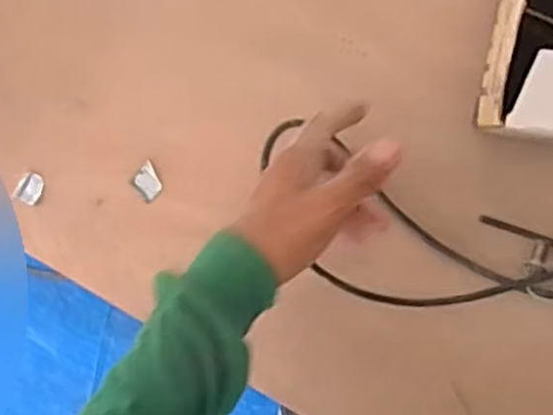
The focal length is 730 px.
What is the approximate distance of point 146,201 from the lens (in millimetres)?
610

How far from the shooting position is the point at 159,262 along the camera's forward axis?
615mm

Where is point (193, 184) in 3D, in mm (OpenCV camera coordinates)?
(-71, -20, 613)

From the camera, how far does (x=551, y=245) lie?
2.026 feet

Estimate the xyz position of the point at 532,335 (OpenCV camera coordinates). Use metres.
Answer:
(0.207, 0.104, 0.628)

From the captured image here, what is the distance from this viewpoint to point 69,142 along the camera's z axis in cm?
60.5

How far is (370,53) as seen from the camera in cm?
59.7

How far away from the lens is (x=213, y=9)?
0.599 m

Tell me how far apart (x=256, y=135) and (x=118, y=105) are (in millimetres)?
119

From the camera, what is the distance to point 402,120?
0.598m

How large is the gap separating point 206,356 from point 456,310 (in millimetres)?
263

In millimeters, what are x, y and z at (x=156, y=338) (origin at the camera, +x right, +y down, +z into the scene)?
(-72, 78, 435)

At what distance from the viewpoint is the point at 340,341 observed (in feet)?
2.011

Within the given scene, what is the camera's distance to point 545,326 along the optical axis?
62.7cm

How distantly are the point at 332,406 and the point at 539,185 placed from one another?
0.807ft

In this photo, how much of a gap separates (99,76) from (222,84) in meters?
0.104

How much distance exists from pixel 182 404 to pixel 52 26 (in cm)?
34.1

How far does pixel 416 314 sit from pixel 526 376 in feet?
0.346

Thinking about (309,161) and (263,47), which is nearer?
(309,161)

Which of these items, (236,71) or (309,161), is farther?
(236,71)
